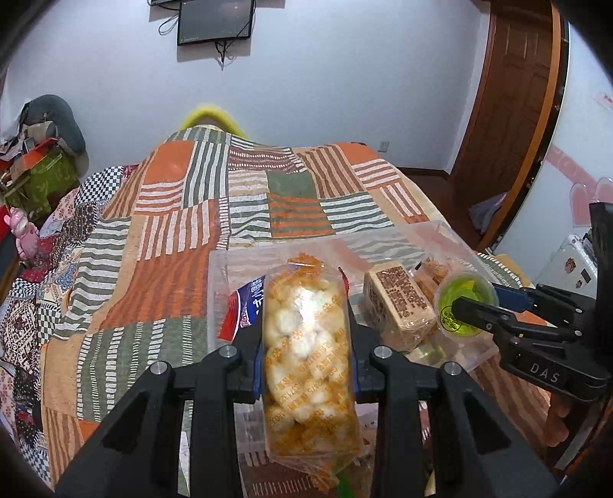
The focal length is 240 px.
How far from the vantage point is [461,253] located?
213 mm

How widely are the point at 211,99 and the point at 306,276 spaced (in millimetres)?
1401

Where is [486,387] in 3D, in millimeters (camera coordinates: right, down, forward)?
(182, 142, 154)

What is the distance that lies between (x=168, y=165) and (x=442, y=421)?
0.639 metres

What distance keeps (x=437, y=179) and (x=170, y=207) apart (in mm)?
2230

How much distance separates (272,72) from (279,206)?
1.108m

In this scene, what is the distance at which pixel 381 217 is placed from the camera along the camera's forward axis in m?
0.464

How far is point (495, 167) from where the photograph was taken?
4.562 feet

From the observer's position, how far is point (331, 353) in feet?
0.245

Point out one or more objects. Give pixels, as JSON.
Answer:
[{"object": "clear plastic bin", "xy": [441, 234]}]

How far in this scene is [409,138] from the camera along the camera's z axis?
1.646m

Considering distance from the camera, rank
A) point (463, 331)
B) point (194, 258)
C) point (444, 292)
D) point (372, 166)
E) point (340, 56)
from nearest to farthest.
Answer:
point (463, 331) < point (444, 292) < point (194, 258) < point (372, 166) < point (340, 56)

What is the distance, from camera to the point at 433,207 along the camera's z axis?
499 millimetres

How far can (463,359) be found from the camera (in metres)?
0.182

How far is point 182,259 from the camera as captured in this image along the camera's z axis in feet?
1.146

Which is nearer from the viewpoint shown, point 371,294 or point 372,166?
point 371,294

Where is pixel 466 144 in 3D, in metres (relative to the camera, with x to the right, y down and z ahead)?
(1.452, -0.942, 1.635)

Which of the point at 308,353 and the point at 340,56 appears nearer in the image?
the point at 308,353
